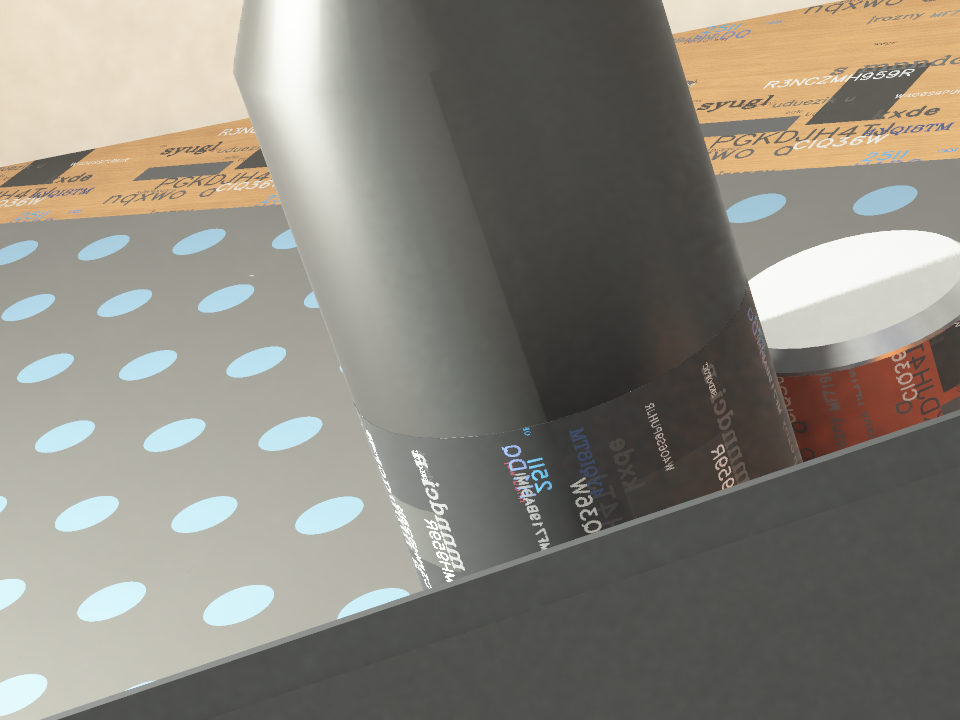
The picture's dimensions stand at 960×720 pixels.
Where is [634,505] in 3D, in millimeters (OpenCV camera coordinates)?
(31, 30, 626)

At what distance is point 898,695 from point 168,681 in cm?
12.2

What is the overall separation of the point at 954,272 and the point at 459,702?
23.2 cm

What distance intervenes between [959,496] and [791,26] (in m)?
2.89

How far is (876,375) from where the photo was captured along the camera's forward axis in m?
0.69

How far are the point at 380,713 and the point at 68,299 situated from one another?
2.448ft

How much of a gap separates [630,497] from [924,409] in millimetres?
97

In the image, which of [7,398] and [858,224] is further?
[7,398]

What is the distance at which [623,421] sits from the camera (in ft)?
2.03

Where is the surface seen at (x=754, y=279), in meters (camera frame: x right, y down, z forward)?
(0.065, -0.019, 0.733)

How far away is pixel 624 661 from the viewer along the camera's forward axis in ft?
1.68

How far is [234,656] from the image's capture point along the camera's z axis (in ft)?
1.70

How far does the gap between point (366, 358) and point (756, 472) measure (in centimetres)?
8.5

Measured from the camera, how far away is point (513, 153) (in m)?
0.59

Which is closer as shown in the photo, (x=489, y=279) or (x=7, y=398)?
(x=489, y=279)

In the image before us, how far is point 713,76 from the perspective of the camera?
3.30 m

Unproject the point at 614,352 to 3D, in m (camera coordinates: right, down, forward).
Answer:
(0.027, -0.002, 0.614)

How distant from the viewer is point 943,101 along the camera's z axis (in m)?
3.03

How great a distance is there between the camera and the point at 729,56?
3.34m

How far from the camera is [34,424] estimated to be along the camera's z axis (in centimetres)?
113.0

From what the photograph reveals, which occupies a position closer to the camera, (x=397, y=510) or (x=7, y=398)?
(x=397, y=510)

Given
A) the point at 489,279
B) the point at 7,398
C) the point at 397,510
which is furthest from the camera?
the point at 7,398

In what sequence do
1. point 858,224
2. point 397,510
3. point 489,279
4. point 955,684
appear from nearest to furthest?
point 955,684
point 489,279
point 397,510
point 858,224
